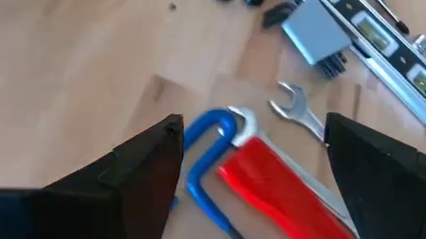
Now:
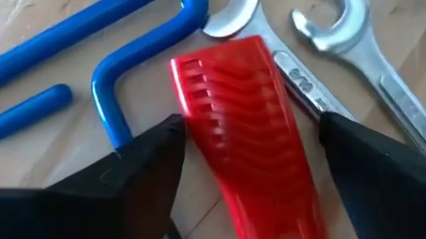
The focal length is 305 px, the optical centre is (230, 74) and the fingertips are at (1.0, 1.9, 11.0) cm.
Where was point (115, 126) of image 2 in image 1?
[206, 203]
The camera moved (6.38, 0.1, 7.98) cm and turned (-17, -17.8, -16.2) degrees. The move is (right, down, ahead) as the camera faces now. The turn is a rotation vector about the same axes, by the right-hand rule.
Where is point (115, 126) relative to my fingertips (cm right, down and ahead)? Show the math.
In image 1: (206, 203)
Lens distortion: small
With the camera's turn undone = (206, 203) rotated by (17, 17.8, 16.2) degrees = (279, 109)
Parallax in x = 279 − 115 = 164 px
Pixels from centre = 279 − 230 = 49 px
Depth = (focal length × move right − pixels from centre × move ahead) ÷ parallax = (305 × 6.38 − 49 × 7.98) ÷ 164 = (1945.9 − 391.02) ÷ 164 = 1554.88 ÷ 164 = 9.5 cm
Right of the camera = (x − centre x) × depth ÷ focal length = (115 − 230) × 9.5 ÷ 305 = -3.6 cm
Down from the camera = (y − centre y) × depth ÷ focal length = (126 − 74) × 9.5 ÷ 305 = 1.6 cm
From the fingertips = (right, down, depth) − fingertips = (-3.6, 1.6, 9.5) − (1.0, 1.9, 11.0) = (-4.6, -0.3, -1.5) cm
If I closed now, would that point be between the fingertips? maybe
